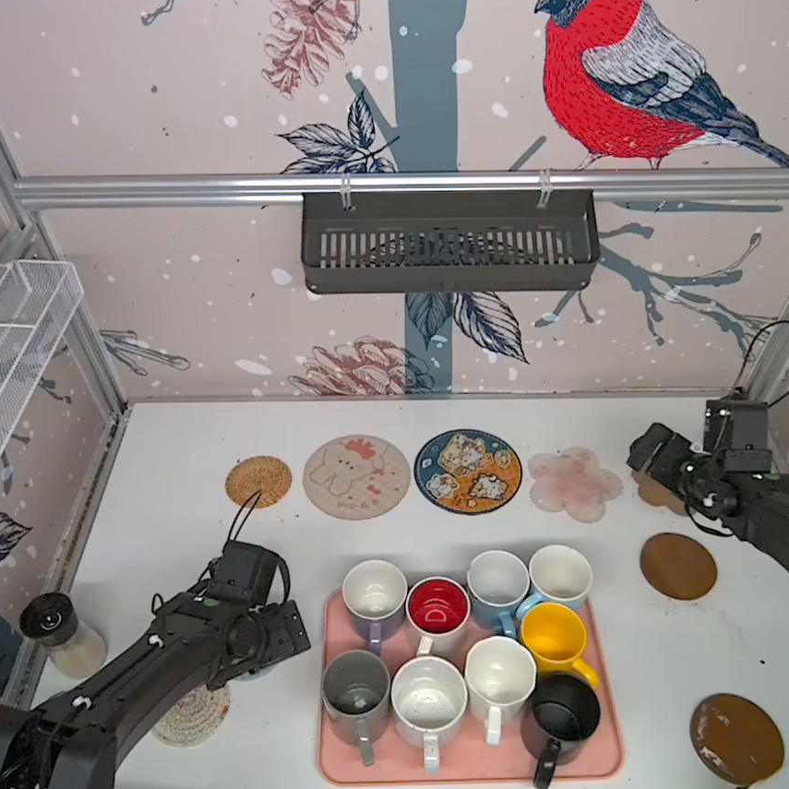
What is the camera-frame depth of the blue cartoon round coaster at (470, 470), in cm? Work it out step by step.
Edges: (415, 470), (524, 470)
Actual span ≈ 18.2 cm
Apparent span = 524 − 415 = 109 px
Focal length ≈ 670 px
Distance = focal length × actual span / apparent span = 670 × 18.2 / 109 = 111.9 cm
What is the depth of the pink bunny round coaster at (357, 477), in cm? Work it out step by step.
Edges: (304, 477), (410, 477)
Actual span ≈ 17.7 cm
Apparent span = 410 − 304 = 106 px
Distance = focal length × actual span / apparent span = 670 × 17.7 / 106 = 111.9 cm
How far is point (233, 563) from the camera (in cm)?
72.6
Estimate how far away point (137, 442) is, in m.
1.184
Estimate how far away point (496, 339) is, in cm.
120.3
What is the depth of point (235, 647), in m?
0.656
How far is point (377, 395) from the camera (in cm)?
127.7
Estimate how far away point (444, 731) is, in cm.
76.4
